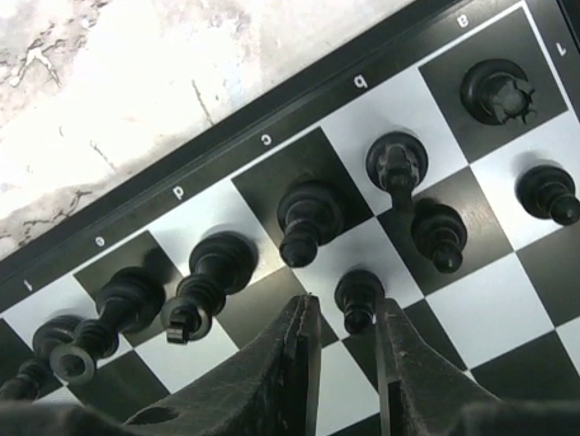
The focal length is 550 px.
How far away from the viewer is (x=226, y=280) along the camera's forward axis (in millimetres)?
165

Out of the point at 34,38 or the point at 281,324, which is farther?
the point at 34,38

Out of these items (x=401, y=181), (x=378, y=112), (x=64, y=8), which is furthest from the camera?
(x=64, y=8)

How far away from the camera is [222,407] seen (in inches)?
3.03

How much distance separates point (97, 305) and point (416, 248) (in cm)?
10.2

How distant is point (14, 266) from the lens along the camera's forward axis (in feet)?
0.62

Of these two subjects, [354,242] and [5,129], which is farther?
[5,129]

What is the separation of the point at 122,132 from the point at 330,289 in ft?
0.28

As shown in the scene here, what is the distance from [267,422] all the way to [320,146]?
10.0 cm

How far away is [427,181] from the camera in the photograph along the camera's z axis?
0.524ft

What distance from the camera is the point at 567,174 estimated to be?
0.487 ft

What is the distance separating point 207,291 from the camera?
0.15 metres

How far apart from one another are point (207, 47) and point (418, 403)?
0.438 feet

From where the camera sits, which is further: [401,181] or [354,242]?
[354,242]

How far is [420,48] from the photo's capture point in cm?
14.8

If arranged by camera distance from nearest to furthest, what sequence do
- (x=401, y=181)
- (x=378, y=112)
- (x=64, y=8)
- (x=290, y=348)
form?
(x=290, y=348) → (x=401, y=181) → (x=378, y=112) → (x=64, y=8)

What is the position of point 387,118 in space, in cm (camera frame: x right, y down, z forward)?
(2.8, -2.8, 15.6)

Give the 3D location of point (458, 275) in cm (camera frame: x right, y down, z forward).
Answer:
(5.3, 1.8, 16.8)

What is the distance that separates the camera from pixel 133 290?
0.588 ft

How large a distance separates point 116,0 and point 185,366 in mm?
118

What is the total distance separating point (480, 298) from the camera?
16.9cm

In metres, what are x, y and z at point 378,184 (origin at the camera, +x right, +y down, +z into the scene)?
(0.026, -0.009, 0.156)

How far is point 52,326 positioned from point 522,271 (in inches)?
5.96
